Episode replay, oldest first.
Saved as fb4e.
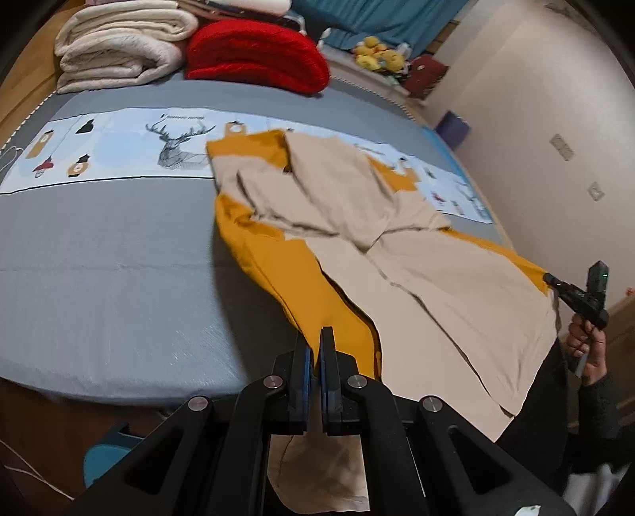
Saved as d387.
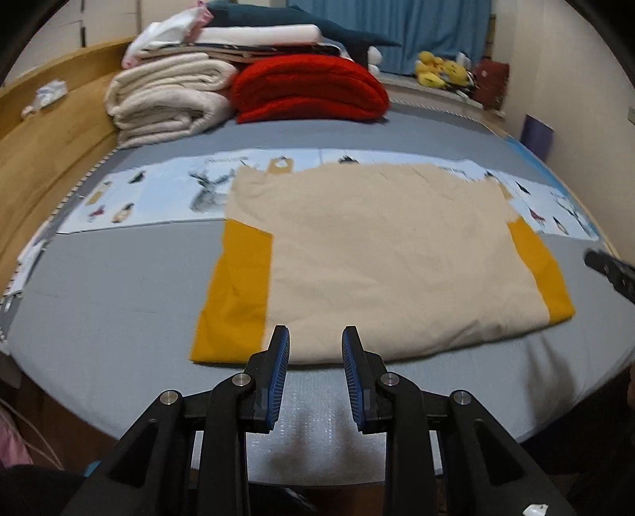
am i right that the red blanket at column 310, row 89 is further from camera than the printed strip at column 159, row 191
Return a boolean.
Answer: true
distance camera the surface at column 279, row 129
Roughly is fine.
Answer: 71 cm or so.
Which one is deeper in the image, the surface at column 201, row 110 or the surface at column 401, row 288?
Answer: My answer is the surface at column 201, row 110.
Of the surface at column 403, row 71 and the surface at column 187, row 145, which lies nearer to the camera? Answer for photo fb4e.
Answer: The nearer one is the surface at column 187, row 145.
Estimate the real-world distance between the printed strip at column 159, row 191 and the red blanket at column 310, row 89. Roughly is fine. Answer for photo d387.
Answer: They're about 59 cm apart.
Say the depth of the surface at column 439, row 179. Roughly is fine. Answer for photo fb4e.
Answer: That's 92 cm.
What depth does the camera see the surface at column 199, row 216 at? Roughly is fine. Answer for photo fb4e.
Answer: I'd say 37 cm.
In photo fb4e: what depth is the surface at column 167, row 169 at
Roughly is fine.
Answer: Approximately 39 cm.
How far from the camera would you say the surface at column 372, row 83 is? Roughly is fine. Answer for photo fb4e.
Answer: Depth: 121 cm.
